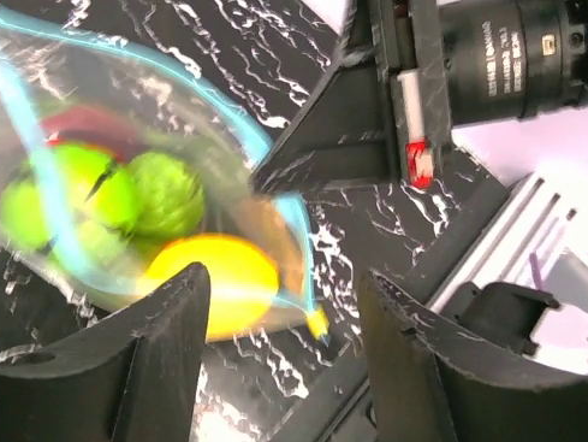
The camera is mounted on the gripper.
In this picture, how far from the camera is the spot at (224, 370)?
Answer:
43.6 cm
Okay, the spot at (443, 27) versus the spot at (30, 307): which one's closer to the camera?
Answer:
the spot at (443, 27)
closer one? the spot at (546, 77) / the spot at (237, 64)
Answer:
the spot at (546, 77)
